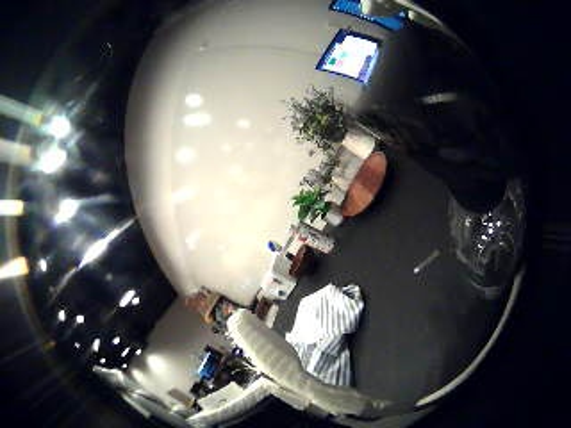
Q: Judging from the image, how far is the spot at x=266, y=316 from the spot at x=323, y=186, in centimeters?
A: My estimate is 152.1cm.
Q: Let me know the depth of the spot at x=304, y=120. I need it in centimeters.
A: The depth is 49.6cm.
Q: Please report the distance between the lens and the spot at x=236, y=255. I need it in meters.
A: The camera is 1.311m from the spot at x=236, y=255.
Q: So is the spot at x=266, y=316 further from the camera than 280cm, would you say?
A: no
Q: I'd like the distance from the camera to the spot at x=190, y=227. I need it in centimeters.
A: Approximately 135.8cm.
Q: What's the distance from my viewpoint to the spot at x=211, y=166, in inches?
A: Around 35.7in.
